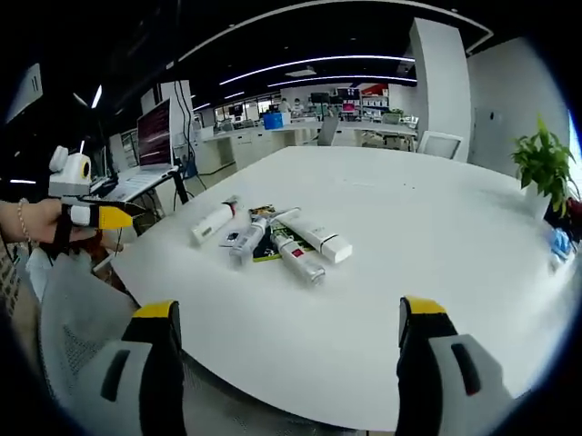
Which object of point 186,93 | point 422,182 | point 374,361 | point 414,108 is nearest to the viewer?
point 374,361

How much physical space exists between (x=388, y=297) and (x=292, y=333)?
139 mm

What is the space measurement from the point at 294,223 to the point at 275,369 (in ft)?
0.874

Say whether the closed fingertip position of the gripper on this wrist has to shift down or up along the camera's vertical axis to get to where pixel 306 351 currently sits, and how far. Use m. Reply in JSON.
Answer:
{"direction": "down", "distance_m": 0.097}

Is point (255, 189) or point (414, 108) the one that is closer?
point (255, 189)

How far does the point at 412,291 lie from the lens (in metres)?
0.219

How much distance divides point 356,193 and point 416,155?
0.673 metres

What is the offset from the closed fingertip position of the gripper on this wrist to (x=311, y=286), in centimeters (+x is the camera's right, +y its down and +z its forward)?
(2.2, 4.5, 13.6)

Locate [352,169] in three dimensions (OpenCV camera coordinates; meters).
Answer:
(0.242, -0.184, 0.684)

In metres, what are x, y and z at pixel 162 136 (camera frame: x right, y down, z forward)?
(-0.425, -0.273, 0.499)

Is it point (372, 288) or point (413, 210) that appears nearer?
point (372, 288)

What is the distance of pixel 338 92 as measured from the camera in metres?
4.125

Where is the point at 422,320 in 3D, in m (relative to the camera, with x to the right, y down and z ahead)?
(0.065, 0.050, 0.066)

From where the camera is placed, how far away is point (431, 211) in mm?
380

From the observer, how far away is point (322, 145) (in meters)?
2.038

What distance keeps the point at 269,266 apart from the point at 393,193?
401 millimetres

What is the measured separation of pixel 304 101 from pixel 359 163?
5822 mm

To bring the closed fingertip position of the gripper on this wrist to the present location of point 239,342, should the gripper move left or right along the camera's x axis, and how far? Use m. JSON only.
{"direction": "left", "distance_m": 0.072}

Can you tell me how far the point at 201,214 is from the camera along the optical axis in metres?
0.509

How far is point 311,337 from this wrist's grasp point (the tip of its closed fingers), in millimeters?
110

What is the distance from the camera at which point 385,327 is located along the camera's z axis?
0.606 feet

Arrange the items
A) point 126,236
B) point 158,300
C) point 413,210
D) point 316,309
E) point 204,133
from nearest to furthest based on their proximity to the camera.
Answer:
point 316,309 < point 158,300 < point 413,210 < point 126,236 < point 204,133

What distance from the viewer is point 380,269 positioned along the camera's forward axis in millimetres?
269

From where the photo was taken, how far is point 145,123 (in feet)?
1.766

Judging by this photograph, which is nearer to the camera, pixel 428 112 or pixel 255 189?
pixel 255 189

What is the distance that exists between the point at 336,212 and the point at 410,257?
7.98 inches

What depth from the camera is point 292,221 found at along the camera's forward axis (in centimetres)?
38.7
